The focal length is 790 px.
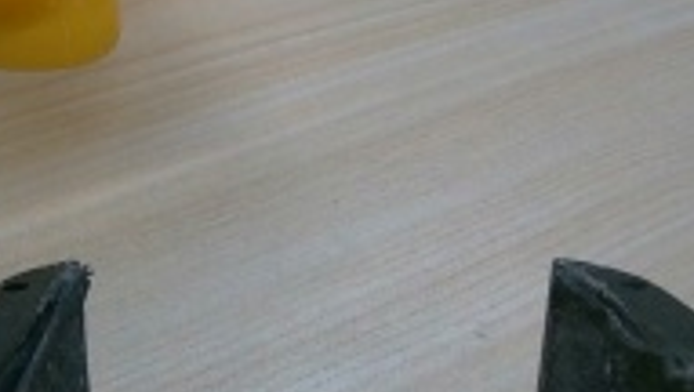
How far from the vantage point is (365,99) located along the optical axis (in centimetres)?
19.0

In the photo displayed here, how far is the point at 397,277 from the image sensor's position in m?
0.159

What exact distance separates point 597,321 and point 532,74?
0.129m

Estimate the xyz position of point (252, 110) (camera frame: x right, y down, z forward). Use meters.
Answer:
(-0.022, -0.019, 0.179)

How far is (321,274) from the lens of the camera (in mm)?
155

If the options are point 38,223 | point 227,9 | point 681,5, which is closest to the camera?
point 38,223

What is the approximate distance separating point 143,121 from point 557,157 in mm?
96

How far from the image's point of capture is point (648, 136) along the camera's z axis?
8.04 inches

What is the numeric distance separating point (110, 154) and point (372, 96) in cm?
6.4

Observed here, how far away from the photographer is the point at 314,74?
191mm

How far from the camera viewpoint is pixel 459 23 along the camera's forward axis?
21.7cm

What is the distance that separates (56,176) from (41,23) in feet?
0.119

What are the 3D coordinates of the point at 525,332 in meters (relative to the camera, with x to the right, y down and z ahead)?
(0.034, 0.027, 0.158)

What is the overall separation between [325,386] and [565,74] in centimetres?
11.4

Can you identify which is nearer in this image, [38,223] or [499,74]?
[38,223]

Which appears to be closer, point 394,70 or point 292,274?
point 292,274

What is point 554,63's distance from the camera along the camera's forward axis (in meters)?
0.214

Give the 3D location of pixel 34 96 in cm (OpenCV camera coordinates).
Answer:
(-6.8, -2.2, 16.7)

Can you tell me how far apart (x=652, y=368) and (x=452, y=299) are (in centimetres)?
8.0

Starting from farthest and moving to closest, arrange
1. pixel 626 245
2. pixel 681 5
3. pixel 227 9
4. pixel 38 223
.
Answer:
pixel 681 5, pixel 227 9, pixel 626 245, pixel 38 223

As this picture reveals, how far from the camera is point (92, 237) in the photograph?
5.81 inches

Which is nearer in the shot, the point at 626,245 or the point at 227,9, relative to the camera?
the point at 626,245

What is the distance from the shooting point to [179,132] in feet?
0.557
